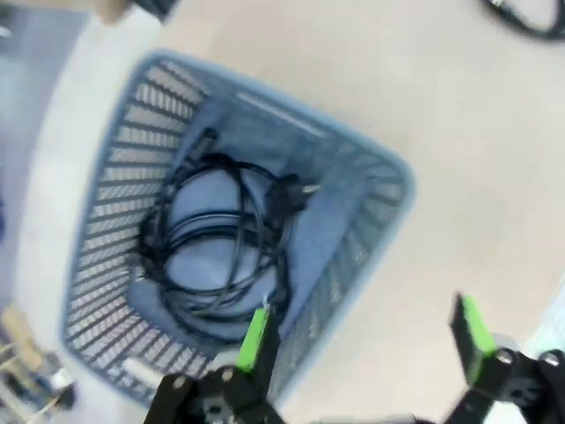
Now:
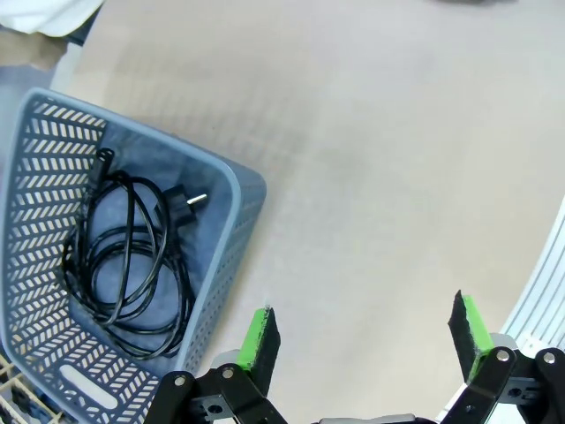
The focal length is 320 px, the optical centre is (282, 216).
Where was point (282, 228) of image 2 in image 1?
hidden
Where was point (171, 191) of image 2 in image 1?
[286, 179]
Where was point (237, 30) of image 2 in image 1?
[349, 31]
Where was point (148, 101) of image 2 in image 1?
hidden
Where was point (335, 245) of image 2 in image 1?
[427, 243]
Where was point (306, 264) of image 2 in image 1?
[400, 259]
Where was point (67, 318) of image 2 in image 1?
[121, 308]
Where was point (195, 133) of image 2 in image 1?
hidden
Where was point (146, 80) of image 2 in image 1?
[250, 64]
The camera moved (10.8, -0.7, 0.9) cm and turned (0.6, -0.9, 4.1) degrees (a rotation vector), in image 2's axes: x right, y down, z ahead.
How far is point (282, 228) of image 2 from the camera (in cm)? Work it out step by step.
Same point in image 1: hidden, so can't triangulate
Estimated depth ~ 30.3 cm
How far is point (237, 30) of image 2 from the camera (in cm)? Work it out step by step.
Same point in image 1: (349, 31)
Lens distortion: too large to triangulate
Estimated depth ~ 28.6 cm
